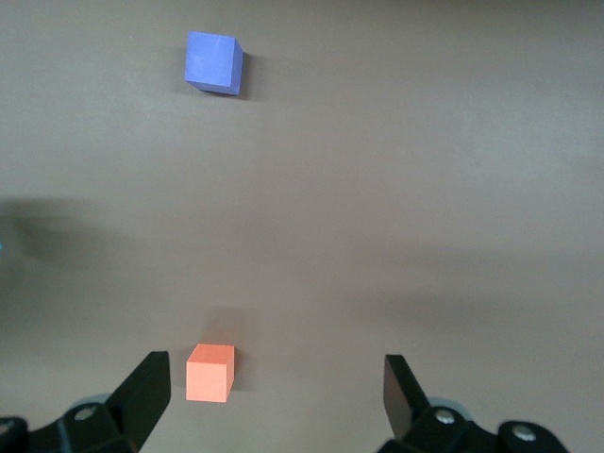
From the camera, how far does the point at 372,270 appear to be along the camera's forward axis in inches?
22.58

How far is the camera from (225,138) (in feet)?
1.764

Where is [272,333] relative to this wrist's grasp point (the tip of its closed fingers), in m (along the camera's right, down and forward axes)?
(-0.041, 0.112, 0.428)

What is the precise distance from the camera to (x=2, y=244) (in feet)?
1.850

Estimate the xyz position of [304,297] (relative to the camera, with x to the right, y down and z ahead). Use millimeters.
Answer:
(0, 111, 581)

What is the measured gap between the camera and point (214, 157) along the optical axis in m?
0.542

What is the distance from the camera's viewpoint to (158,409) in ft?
0.455

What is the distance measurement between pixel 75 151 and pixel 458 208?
58.3cm

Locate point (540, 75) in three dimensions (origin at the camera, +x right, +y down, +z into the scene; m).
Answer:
(0.341, -0.220, 0.523)

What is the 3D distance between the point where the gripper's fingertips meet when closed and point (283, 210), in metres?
0.403

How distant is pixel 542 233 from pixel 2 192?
832mm

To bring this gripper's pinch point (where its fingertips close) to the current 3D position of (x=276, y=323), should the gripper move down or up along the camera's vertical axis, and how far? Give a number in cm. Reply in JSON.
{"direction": "down", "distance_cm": 9.4}

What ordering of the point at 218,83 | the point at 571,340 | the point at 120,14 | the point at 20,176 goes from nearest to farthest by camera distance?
the point at 218,83 → the point at 120,14 → the point at 20,176 → the point at 571,340

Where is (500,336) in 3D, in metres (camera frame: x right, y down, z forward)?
(0.321, 0.178, 0.593)

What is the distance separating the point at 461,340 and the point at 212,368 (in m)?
0.397

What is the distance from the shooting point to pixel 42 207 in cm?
55.4

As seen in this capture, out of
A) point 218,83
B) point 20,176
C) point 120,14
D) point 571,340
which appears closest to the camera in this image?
point 218,83

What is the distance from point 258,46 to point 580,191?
529mm

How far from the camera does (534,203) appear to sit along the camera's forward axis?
0.555 metres

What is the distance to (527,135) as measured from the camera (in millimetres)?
537

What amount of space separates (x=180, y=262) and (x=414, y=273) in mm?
368

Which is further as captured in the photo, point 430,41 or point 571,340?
point 571,340

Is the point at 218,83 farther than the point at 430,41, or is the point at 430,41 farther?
the point at 430,41

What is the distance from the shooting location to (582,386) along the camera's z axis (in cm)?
60.9

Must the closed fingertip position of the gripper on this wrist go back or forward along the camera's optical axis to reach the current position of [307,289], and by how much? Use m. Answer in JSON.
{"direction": "forward", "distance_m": 0.415}

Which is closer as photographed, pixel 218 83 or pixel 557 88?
pixel 218 83

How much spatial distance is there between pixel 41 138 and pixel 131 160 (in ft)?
0.444
